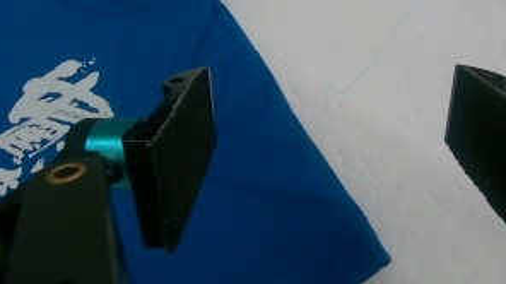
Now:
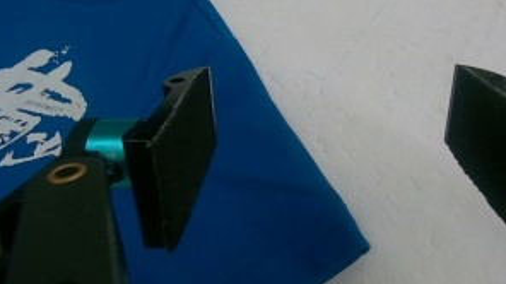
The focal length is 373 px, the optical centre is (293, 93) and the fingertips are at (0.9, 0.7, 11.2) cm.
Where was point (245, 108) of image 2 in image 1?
[267, 120]
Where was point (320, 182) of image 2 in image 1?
[341, 194]
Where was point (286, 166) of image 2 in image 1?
[307, 178]
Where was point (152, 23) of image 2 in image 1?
[176, 35]
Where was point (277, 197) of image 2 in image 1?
[299, 209]
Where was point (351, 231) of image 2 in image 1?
[371, 244]
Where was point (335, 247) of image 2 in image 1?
[356, 259]
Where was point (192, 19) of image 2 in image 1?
[214, 32]
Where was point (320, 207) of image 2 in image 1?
[341, 220]
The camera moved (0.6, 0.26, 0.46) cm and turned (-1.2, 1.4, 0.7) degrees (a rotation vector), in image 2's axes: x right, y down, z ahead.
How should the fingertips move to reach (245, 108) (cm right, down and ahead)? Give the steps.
Match in image 1: (267, 120)
Lens distortion: small
Corrected for the turn = (267, 120) rotated by (1.2, -1.4, -0.7) degrees = (258, 113)
Shift in x = 258 - 245 = 13 px
Pixels from centre = 258 - 293 = -35 px
Depth = (focal length * move right - pixels from centre * move ahead) / shift = (373 * 0.6 - (-35) * 0.46) / 13 = (223.8 - (-16.1)) / 13 = 239.9 / 13 = 18.5 cm
Right of the camera = (x - centre x) * depth / focal length = (245 - 293) * 18.5 / 373 = -2.4 cm
Down from the camera = (y - centre y) * depth / focal length = (108 - 93) * 18.5 / 373 = 0.7 cm
Offset = (right, down, depth) - fingertips = (-2.4, 0.7, 18.5) - (0.9, 0.7, 11.2) = (-3.3, 0.0, 7.3) cm
Is that point where the fingertips would close? no
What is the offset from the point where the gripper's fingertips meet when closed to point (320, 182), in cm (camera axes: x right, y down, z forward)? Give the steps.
Match in image 1: (341, 194)
Lens distortion: small
Corrected for the turn = (341, 194) rotated by (1.2, -1.4, -0.7) degrees = (333, 185)
Shift in x = 333 - 320 = 13 px
Pixels from centre = 333 - 293 = 40 px
Depth = (focal length * move right - pixels from centre * move ahead) / shift = (373 * 0.6 - 40 * 0.46) / 13 = (223.8 - 18.4) / 13 = 205.4 / 13 = 15.8 cm
Right of the camera = (x - centre x) * depth / focal length = (320 - 293) * 15.8 / 373 = 1.1 cm
Down from the camera = (y - centre y) * depth / focal length = (182 - 93) * 15.8 / 373 = 3.8 cm
Offset = (right, down, depth) - fingertips = (1.1, 3.8, 15.8) - (0.9, 0.7, 11.2) = (0.2, 3.1, 4.6) cm
Is that point where the fingertips would close? no
